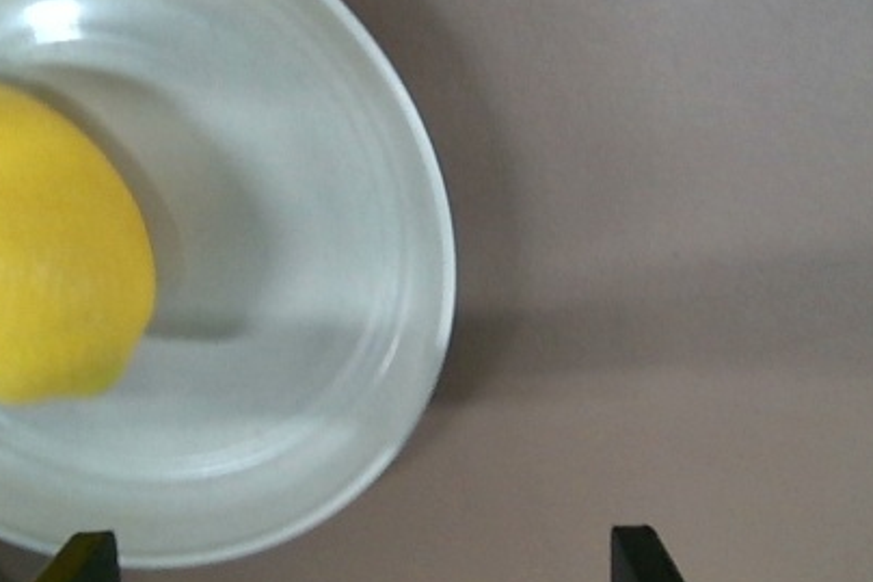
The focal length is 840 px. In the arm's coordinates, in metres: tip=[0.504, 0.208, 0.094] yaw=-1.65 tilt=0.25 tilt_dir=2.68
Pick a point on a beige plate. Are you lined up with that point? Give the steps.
Beige plate: at (333, 275)
Where the gripper would land: (405, 360)
Gap right in the image ≈ -0.021 m
Gap up in the image ≈ 0.020 m
Image right, in the arm's axes = (cos(yaw), sin(yaw)) = (cos(-1.65), sin(-1.65)) = (-0.079, -0.997)
Image up, in the arm's axes = (-sin(yaw), cos(yaw)) = (0.997, -0.079)
Move = gap right × image right + gap up × image up = -0.021 × (-0.079, -0.997) + 0.020 × (0.997, -0.079) = (0.022, 0.019) m
Target = tip + move = (0.504, 0.208) + (0.022, 0.019) = (0.526, 0.227) m
Distance to move = √(0.022² + 0.019²) = 0.029 m
Lined up (within 0.02 m)? 0.029 ≥ 0.02, so no
